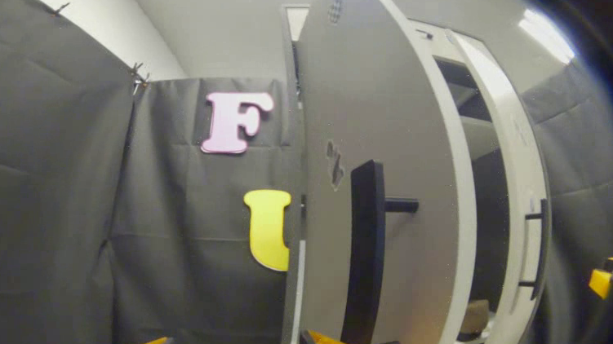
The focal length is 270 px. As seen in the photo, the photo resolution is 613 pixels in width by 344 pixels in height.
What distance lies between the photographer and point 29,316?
28.2cm

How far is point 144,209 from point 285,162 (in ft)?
1.97

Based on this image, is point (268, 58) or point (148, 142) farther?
point (268, 58)

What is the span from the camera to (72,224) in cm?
56.6

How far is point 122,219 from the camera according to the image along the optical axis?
0.79 meters

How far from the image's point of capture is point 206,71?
2758mm

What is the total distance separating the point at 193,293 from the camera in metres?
0.76

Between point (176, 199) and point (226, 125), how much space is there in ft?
1.40

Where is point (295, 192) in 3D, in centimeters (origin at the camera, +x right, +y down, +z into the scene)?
(-1.5, 3.3, 36.9)

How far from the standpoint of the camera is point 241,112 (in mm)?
1124

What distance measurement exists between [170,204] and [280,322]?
65.7 centimetres

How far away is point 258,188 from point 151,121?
603 millimetres

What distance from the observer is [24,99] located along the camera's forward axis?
40.1 centimetres

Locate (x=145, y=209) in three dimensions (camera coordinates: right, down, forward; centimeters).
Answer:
(-59.8, 14.9, 83.5)

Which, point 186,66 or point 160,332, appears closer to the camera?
point 160,332

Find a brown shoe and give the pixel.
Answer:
(473, 315)

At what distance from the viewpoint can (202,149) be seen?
1.01 meters

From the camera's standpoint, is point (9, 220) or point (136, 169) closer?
point (9, 220)
